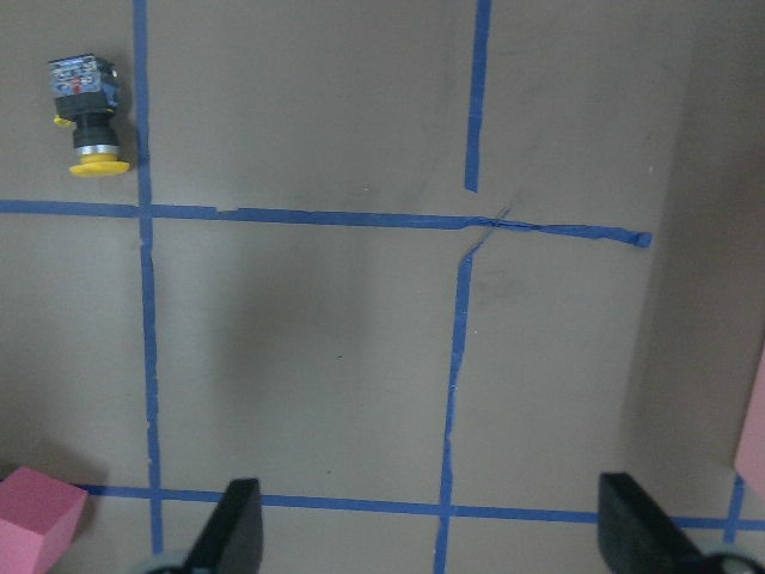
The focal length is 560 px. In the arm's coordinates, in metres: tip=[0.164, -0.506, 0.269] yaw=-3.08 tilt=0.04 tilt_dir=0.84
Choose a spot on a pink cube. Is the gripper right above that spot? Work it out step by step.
Pink cube: pixel (41, 507)
Going straight down, the gripper lands at: (414, 317)
Gap right in the picture ≈ -0.291 m
Gap up in the picture ≈ -0.140 m
Picture right, in the arm's axes = (cos(yaw), sin(yaw)) = (cos(-3.08), sin(-3.08)) = (-0.998, -0.062)
Picture up, in the arm's axes = (-sin(yaw), cos(yaw)) = (0.062, -0.998)
Move = gap right × picture right + gap up × picture up = -0.291 × (-0.998, -0.062) + (-0.140) × (0.062, -0.998) = (0.282, 0.158) m
Goal = tip + move = (0.164, -0.506) + (0.282, 0.158) = (0.446, -0.348) m
Distance to move = √(0.282² + 0.158²) = 0.323 m
Lined up (within 0.02 m)? 0.323 ≥ 0.02, so no
